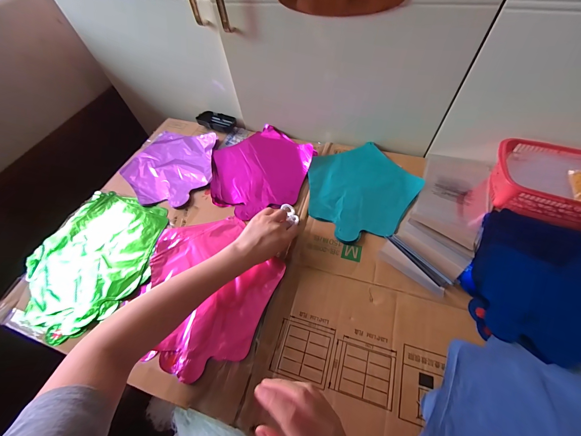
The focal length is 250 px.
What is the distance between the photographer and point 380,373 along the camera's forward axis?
351 mm

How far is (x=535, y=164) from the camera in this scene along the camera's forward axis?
19.40 inches

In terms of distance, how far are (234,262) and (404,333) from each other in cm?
27.9

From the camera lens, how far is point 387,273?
0.420 meters

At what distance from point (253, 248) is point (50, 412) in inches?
10.36

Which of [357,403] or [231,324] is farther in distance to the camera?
[231,324]

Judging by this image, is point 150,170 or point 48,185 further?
point 48,185

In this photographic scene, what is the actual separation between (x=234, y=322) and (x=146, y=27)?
964 millimetres

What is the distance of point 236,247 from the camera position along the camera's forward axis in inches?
15.36

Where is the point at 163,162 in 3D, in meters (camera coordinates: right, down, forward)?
(-0.324, -0.143, 0.628)

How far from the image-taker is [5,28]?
68.2cm

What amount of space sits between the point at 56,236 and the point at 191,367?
1.399 feet

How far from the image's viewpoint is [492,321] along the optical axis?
365 millimetres

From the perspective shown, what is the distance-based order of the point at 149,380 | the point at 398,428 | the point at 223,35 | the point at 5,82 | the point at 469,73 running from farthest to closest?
the point at 5,82 > the point at 223,35 > the point at 469,73 > the point at 149,380 > the point at 398,428

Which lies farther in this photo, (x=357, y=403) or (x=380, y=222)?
(x=380, y=222)

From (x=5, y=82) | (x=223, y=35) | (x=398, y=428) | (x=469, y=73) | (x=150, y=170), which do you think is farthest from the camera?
(x=5, y=82)

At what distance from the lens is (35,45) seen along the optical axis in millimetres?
760

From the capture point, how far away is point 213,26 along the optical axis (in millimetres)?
499

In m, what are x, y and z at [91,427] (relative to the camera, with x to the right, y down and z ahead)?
(-0.179, 0.189, 0.222)

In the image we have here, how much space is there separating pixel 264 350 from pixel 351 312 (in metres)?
0.147

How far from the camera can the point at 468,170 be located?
0.583 meters

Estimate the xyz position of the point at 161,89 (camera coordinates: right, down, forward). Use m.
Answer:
(-0.484, -0.482, 0.924)

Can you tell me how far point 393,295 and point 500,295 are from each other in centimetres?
16.7
